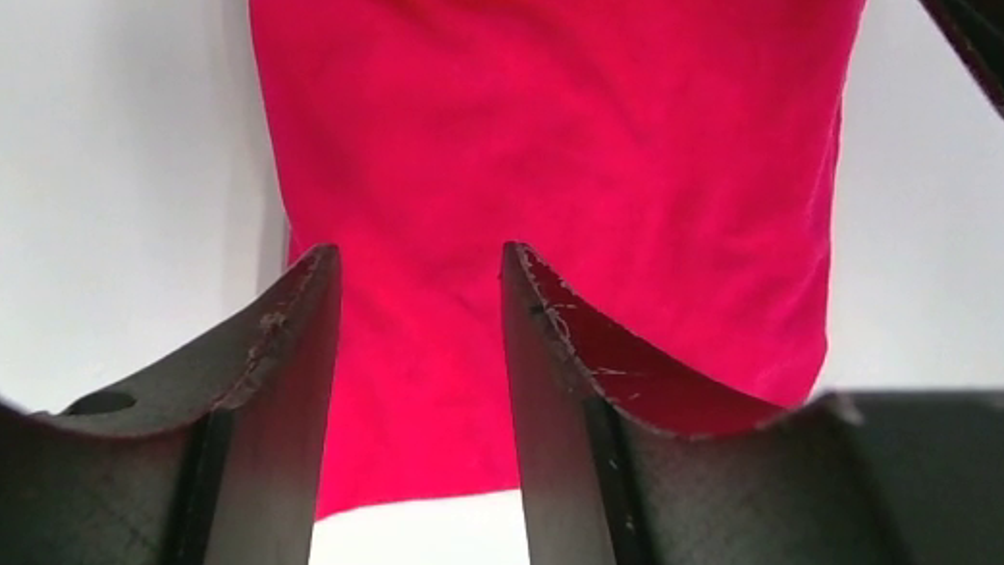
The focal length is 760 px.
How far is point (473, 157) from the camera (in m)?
0.222
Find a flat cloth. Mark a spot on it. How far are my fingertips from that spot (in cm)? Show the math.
Where the fingertips would meet: pixel (417, 261), depth ~ 14.9 cm
Flat cloth: pixel (575, 89), depth ~ 22.3 cm
Ahead = object depth - fingertip depth = 22.3 - 14.9 = 7.4 cm
Right of the fingertips ~ 4.6 cm
Down from the fingertips ~ -4.2 cm
Straight-line distance = sqrt(ahead**2 + right**2 + down**2) = sqrt(7.4**2 + 4.6**2 + (-4.2)**2) = 9.7 cm
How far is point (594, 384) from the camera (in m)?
0.081
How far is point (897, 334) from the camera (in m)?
0.291
